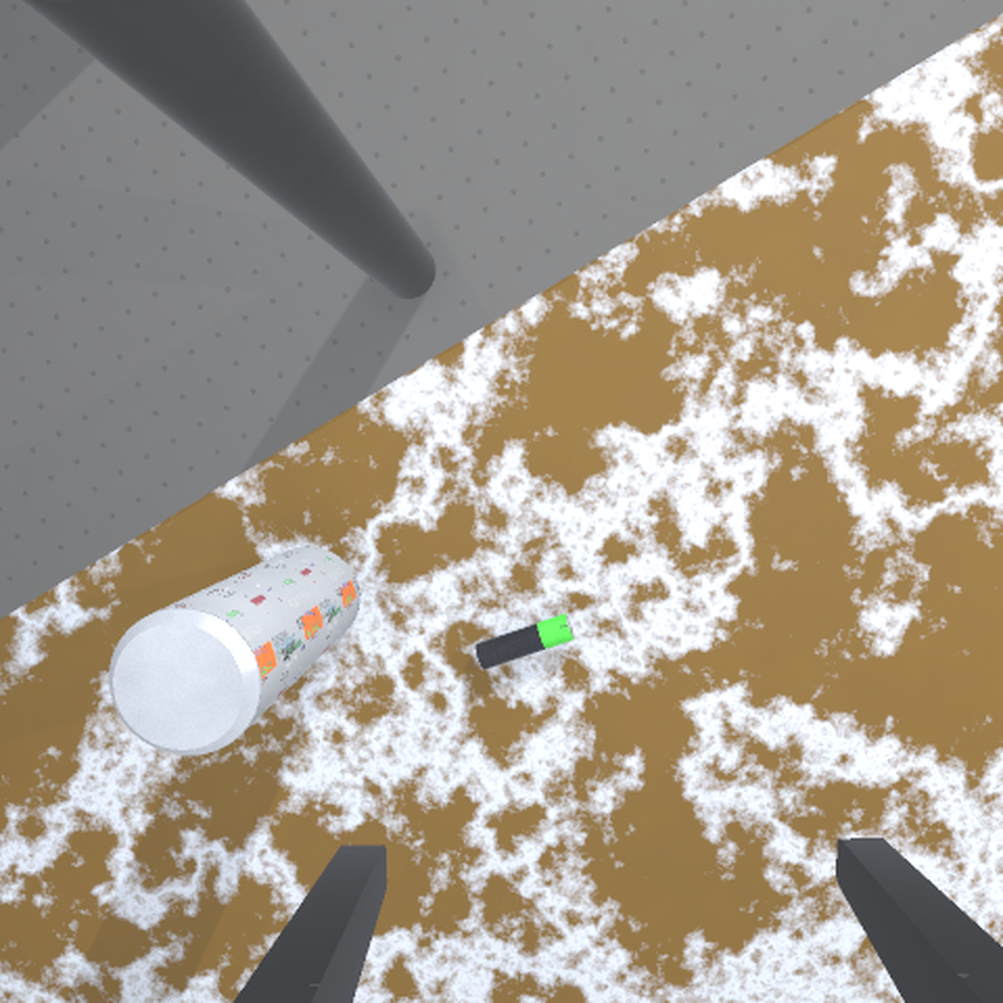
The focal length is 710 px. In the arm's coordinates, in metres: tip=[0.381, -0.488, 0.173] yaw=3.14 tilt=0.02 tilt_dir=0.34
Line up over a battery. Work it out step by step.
Battery: pixel (525, 642)
Going straight down, the gripper lands at: (573, 554)
Gap right in the picture ≈ -0.026 m
Gap up in the picture ≈ -0.043 m
Picture right, in the arm's axes = (cos(yaw), sin(yaw)) = (cos(3.14), sin(3.14)) = (-1.000, 0.002)
Picture up, in the arm's axes = (-sin(yaw), cos(yaw)) = (-0.002, -1.000)
Move = gap right · picture right + gap up · picture up = -0.026 · (-1.000, 0.002) + (-0.043) · (-0.002, -1.000) = (0.026, 0.043) m
New position = tip + move = (0.381, -0.488) + (0.026, 0.043) = (0.407, -0.445) m
Length of the move = √(0.026² + 0.043²) = 0.050 m
Lined up before the move (within 0.02 m)? 0.050 ≥ 0.02, so no
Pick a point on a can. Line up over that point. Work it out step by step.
Can: pixel (230, 650)
Going straight down, the gripper lands at: (573, 554)
Gap right in the picture ≈ -0.120 m
Gap up in the picture ≈ -0.008 m
Picture right, in the arm's axes = (cos(yaw), sin(yaw)) = (cos(3.14), sin(3.14)) = (-1.000, 0.002)
Picture up, in the arm's axes = (-sin(yaw), cos(yaw)) = (-0.002, -1.000)
Move = gap right · picture right + gap up · picture up = -0.120 · (-1.000, 0.002) + (-0.008) · (-0.002, -1.000) = (0.120, 0.008) m
New position = tip + move = (0.381, -0.488) + (0.120, 0.008) = (0.501, -0.480) m
Length of the move = √(0.120² + 0.008²) = 0.120 m
Lined up before the move (within 0.02 m)? 0.120 ≥ 0.02, so no
